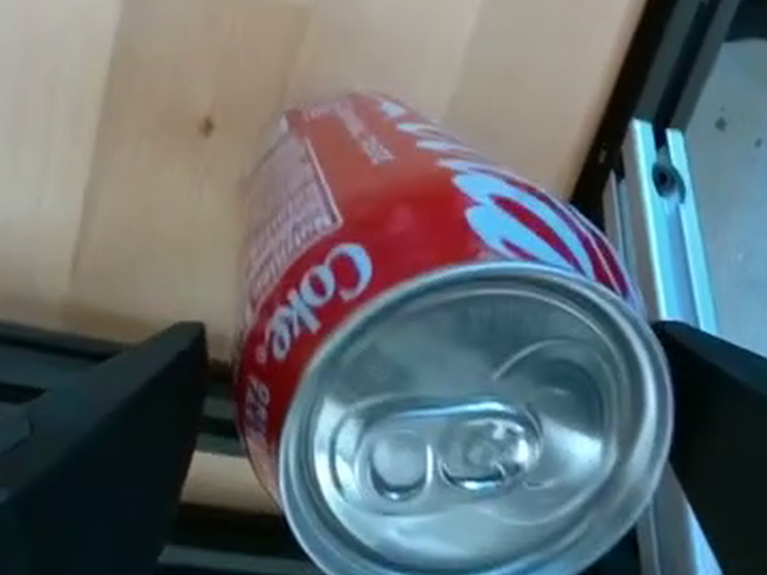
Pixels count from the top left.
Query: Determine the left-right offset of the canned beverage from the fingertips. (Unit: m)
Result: Best guess: 0.003 m right.
